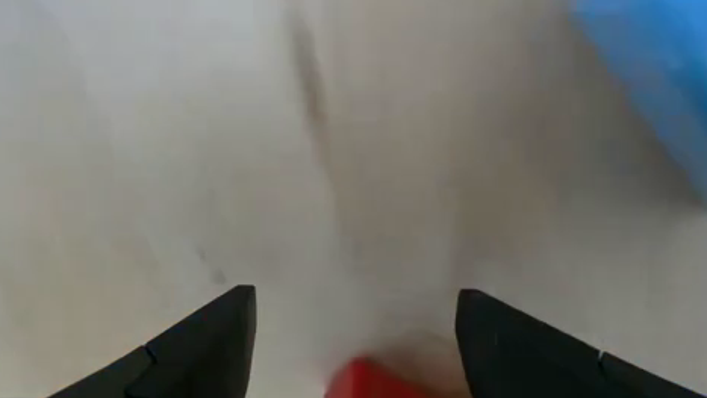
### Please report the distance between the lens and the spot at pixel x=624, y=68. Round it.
9 cm

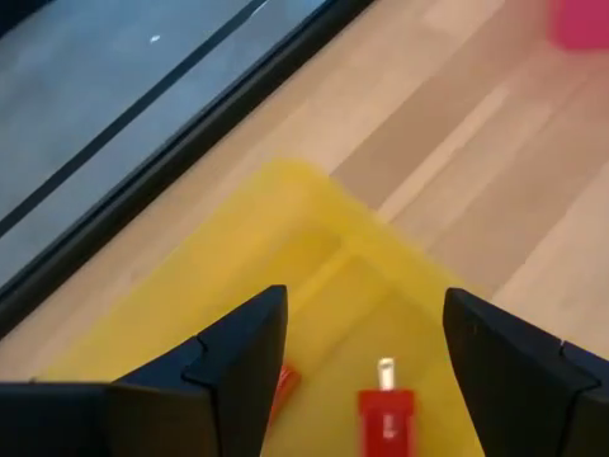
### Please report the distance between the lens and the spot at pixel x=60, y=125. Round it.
178 cm

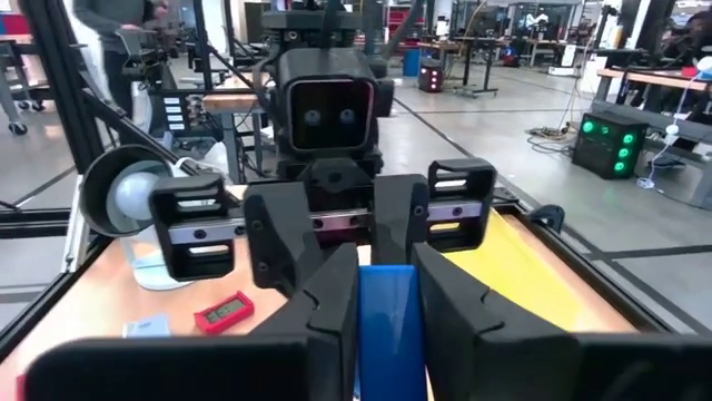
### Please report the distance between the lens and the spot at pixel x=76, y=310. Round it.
45 cm

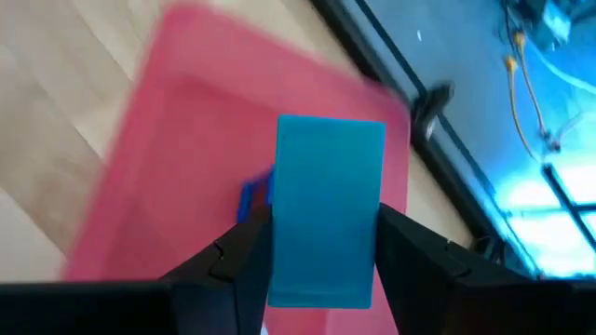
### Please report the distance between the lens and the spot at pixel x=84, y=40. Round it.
21 cm

